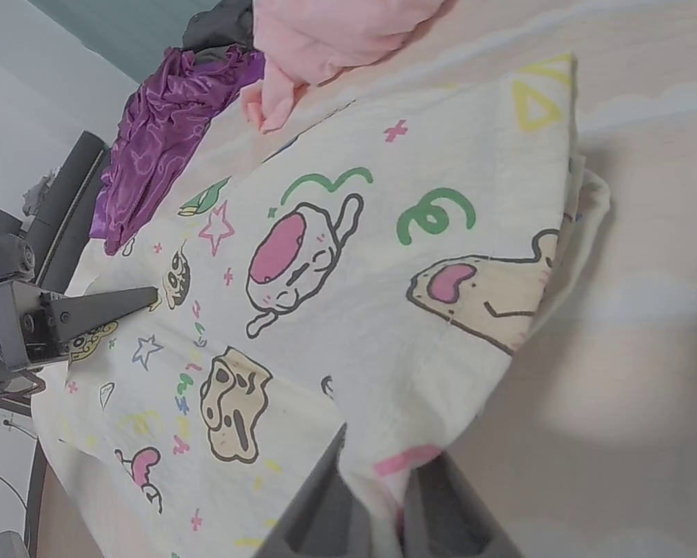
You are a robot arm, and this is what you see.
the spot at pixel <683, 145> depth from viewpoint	89 millimetres
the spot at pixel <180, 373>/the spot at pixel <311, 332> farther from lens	the spot at pixel <180, 373>
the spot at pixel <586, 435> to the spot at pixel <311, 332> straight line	81 millimetres
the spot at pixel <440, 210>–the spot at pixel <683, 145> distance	102 millimetres
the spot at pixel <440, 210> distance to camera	80 millimetres
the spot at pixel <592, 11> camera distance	129 millimetres
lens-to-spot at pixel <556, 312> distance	100 millimetres
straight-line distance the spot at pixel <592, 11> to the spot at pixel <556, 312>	164 millimetres
